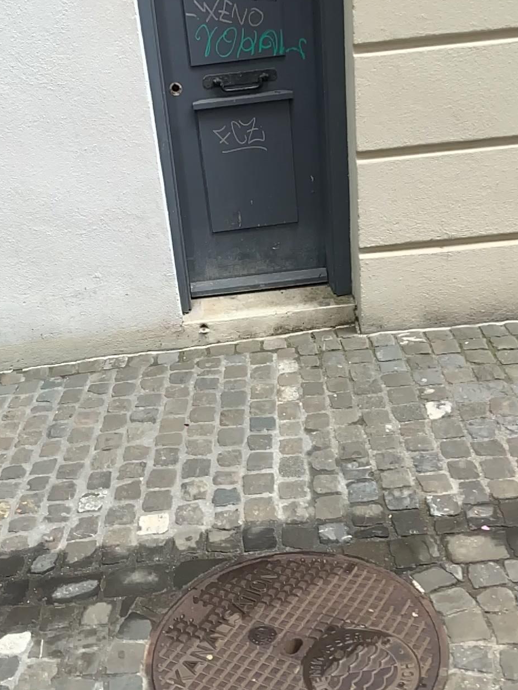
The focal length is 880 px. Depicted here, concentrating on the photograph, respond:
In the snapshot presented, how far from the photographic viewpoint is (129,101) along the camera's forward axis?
10.3 feet

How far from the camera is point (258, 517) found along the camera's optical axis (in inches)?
103

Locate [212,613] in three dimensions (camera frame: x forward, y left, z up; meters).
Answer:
(2.28, 0.12, -0.69)

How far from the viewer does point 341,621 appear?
2.20 meters

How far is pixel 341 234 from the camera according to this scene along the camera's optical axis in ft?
11.9

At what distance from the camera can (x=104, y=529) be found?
265 centimetres

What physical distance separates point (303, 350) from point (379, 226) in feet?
1.83

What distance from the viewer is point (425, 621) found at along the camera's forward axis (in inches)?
85.4

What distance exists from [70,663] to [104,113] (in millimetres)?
1895

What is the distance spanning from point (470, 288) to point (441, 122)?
26.5 inches

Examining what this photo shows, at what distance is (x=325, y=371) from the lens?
3277 millimetres

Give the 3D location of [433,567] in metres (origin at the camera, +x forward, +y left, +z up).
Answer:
(2.35, -0.46, -0.59)

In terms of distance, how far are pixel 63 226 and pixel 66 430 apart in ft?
2.58

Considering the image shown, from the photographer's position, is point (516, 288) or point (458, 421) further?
point (516, 288)

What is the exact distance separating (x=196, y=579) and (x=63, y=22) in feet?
6.32

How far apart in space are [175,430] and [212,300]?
79 cm

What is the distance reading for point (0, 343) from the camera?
3.55 metres

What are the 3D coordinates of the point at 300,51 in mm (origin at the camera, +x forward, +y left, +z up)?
(3308, -157, 1119)

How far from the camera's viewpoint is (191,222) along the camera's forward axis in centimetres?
360
